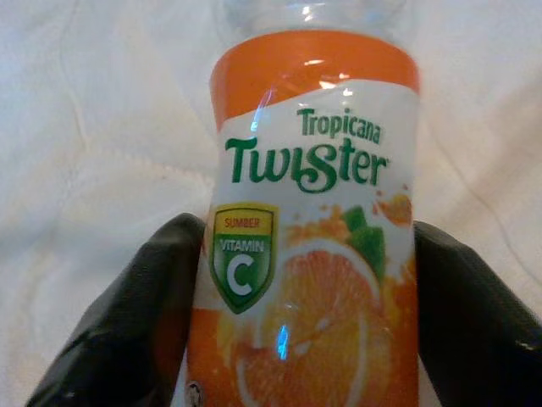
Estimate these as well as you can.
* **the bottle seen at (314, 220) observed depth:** 2.7 in.
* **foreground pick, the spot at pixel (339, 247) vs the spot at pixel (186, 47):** The spot at pixel (339, 247).
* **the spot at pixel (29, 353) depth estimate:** 4.1 in.
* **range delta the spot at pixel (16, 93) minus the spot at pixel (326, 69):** 1.9 in.
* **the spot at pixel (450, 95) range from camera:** 4.5 in.
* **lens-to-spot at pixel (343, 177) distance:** 2.8 in.
